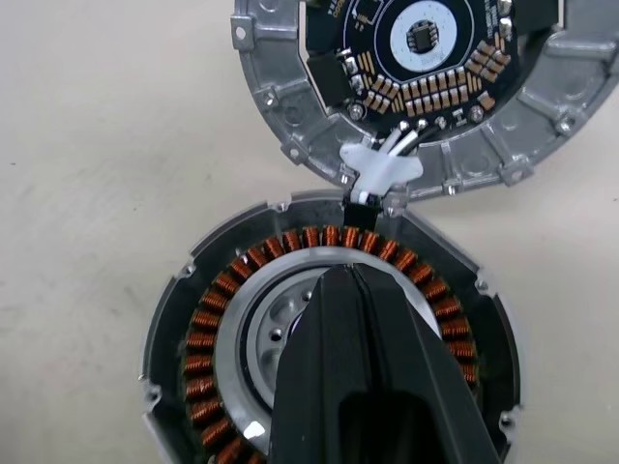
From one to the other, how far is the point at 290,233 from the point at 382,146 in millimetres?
39

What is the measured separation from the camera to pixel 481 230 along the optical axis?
148 mm

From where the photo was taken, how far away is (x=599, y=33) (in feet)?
0.281

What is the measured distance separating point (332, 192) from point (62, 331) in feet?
0.347

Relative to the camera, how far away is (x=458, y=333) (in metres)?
0.104

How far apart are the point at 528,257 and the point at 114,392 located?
15.1cm

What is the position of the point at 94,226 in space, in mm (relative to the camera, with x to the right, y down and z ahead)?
(-87, -3, 158)

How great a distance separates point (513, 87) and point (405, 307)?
0.069m

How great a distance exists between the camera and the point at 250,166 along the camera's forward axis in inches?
6.78

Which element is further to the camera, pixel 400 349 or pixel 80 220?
pixel 80 220

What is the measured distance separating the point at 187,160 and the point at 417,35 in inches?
4.55

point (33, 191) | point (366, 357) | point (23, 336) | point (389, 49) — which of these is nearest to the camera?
point (366, 357)

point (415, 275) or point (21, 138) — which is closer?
point (415, 275)

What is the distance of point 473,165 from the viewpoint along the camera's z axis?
11.1cm

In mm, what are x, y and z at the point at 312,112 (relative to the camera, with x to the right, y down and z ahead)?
(2, -35, 110)

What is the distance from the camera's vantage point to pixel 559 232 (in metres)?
0.146

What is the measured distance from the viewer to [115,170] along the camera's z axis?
0.175m

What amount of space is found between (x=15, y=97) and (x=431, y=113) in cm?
22.3

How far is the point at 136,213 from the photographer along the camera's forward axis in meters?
0.160

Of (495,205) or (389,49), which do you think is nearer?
(389,49)

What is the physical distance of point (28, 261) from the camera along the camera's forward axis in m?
0.150

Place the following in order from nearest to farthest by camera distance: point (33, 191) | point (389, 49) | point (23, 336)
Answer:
point (389, 49), point (23, 336), point (33, 191)

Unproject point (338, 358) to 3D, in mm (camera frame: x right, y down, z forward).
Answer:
(5, 19, 60)
